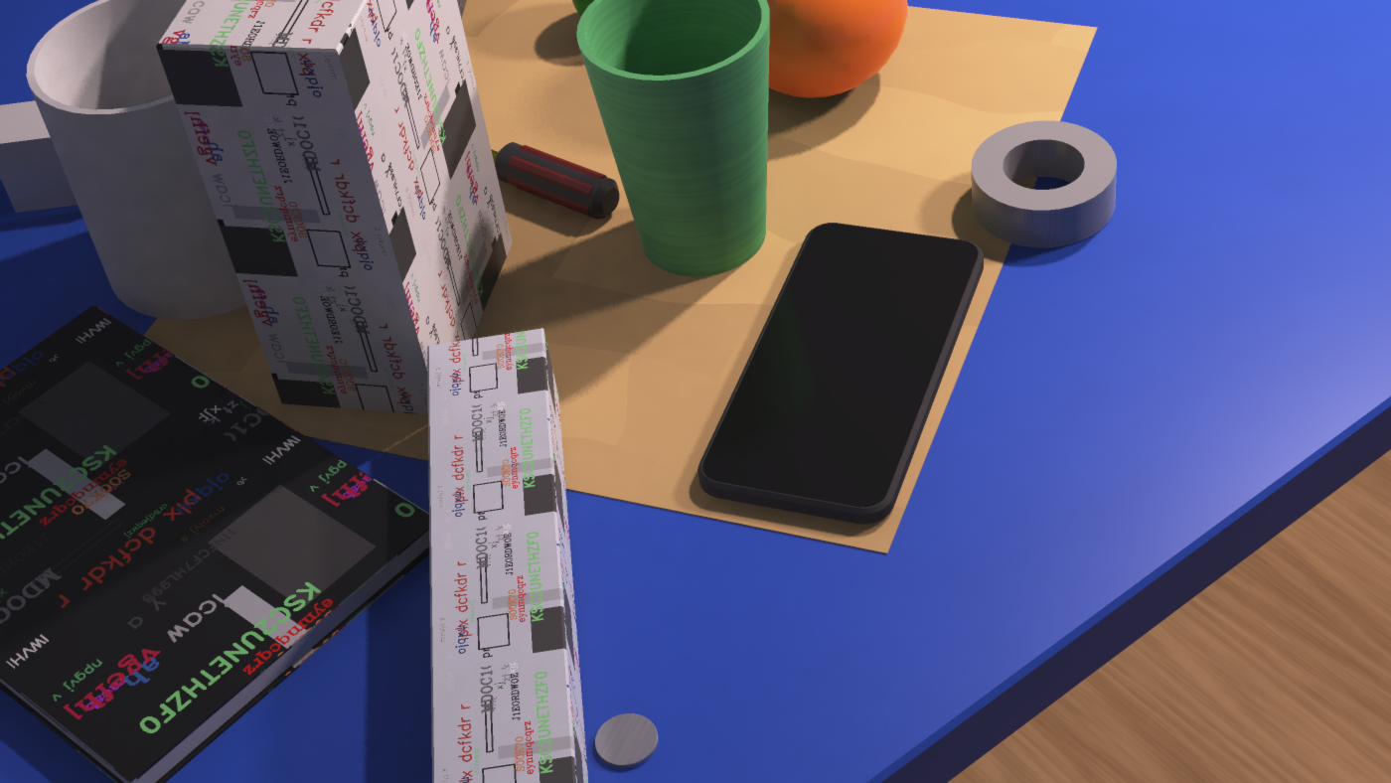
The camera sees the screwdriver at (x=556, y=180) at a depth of 86 cm.
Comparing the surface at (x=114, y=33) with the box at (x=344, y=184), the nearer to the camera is the box at (x=344, y=184).
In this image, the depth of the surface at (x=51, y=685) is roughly 70 cm.
